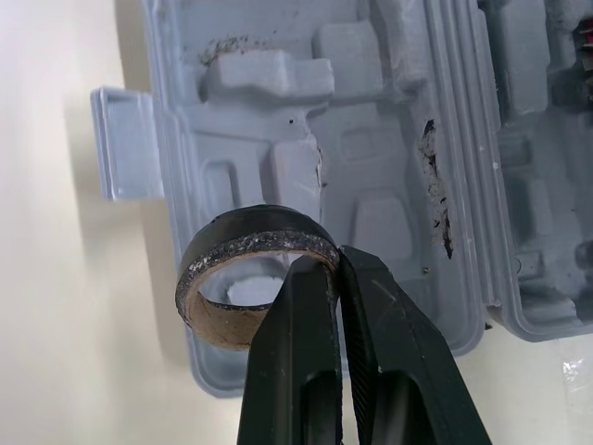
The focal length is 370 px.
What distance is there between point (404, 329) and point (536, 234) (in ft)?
0.41

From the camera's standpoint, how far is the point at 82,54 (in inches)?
5.97

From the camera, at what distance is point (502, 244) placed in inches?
5.68

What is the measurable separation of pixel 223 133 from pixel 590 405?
0.681ft

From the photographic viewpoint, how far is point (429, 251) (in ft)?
0.51

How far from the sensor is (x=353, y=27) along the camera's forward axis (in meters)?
0.15

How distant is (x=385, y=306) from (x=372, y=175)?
9.3 cm

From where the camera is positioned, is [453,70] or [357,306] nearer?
[357,306]

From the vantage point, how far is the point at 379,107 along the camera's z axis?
0.499 feet

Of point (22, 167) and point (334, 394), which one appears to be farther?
point (22, 167)

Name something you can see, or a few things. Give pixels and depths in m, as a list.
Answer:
- black tape roll (208, 269): 0.079 m

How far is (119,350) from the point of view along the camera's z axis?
0.15 metres

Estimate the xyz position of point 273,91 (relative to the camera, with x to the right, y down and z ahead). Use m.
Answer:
(-0.009, -0.054, 0.148)

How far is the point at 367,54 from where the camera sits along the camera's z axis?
15.1 centimetres

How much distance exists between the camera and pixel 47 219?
0.507 ft

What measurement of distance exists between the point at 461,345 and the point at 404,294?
91 millimetres

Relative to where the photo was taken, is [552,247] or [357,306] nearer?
[357,306]

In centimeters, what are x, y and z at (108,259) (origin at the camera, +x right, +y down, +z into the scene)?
(-7.9, 1.4, 15.3)
